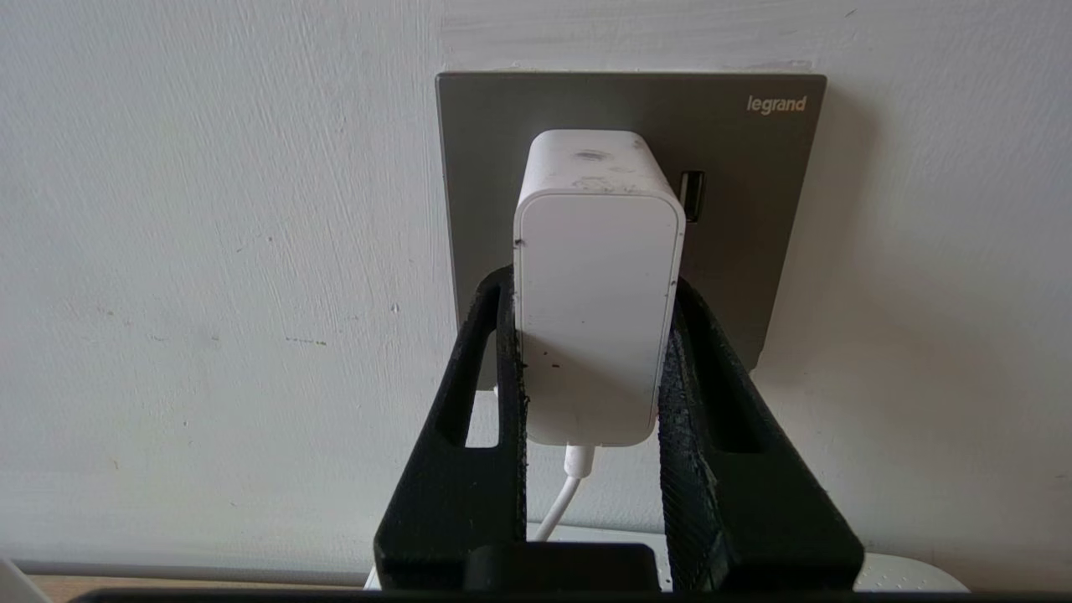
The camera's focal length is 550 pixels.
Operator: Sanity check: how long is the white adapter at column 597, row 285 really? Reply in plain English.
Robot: 7.0 centimetres, roughly.
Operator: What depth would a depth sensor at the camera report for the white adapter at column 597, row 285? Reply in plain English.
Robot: Around 10.1 centimetres.
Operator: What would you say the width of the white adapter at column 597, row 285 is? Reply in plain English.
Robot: Roughly 3.0 centimetres.
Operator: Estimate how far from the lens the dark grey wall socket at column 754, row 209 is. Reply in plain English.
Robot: The dark grey wall socket at column 754, row 209 sits about 13.6 centimetres away.
